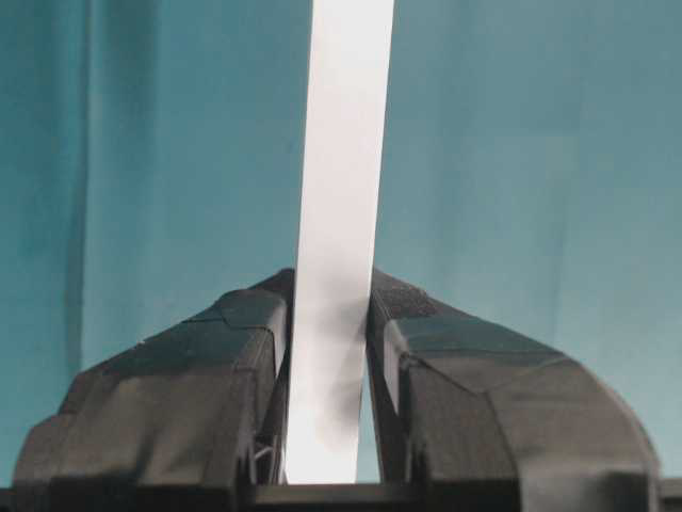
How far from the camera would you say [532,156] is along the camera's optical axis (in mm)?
457

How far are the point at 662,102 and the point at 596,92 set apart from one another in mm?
46

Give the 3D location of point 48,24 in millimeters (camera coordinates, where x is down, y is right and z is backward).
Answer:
(-150, -185, -446)

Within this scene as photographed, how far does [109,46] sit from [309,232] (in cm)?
37.3

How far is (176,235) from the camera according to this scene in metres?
0.463

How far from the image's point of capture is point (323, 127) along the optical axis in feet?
0.394

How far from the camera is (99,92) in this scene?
0.449 meters

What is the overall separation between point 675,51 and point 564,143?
0.309 ft

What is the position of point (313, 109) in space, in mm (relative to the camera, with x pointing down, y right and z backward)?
(-25, -3, -119)

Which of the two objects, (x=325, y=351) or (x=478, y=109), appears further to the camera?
(x=478, y=109)

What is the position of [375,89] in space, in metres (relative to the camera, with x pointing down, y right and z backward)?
(-0.029, 0.008, -0.119)

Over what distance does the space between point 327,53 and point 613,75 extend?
392 mm

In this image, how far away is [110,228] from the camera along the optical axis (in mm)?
463

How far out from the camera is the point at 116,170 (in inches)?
17.97

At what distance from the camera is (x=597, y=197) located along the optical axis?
1.518ft

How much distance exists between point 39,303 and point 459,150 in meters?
0.308

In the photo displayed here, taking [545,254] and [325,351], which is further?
[545,254]

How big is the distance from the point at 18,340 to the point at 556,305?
0.379m

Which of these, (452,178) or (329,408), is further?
(452,178)

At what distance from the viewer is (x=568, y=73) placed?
1.474ft

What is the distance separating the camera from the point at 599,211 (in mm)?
464
